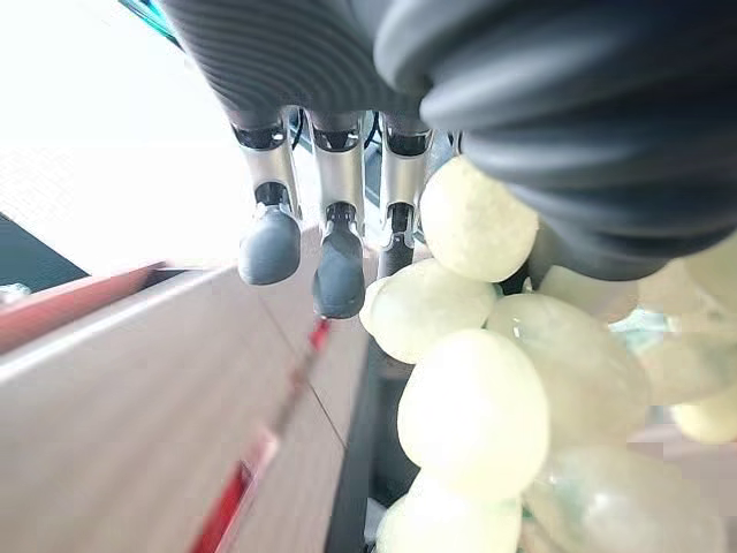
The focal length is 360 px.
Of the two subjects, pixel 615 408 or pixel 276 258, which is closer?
pixel 615 408

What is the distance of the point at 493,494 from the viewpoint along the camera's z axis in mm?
66

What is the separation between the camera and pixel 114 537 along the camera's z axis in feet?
0.260

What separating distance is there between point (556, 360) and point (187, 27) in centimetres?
9.0

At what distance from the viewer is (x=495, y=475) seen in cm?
6.4

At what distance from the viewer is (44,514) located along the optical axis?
6.9 cm

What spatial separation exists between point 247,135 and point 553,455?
0.120m

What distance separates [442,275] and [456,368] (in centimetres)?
2.2

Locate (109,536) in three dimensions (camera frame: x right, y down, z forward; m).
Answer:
(-0.057, 0.051, 0.078)

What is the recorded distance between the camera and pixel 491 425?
6.4 centimetres

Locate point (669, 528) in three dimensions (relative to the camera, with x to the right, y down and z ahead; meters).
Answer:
(0.056, 0.043, 0.068)

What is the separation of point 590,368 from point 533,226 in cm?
3.0

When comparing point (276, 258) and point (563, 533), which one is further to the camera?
point (276, 258)

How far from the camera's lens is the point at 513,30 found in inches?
1.77

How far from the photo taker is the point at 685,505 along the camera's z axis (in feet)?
0.275

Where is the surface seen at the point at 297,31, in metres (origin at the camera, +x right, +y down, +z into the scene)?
(-0.014, -0.047, 0.063)

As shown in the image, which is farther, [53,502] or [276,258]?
[276,258]

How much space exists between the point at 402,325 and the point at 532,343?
0.028 m

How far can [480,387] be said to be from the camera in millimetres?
67

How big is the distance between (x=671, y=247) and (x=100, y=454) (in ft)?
0.399

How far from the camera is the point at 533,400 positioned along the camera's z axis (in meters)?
0.069
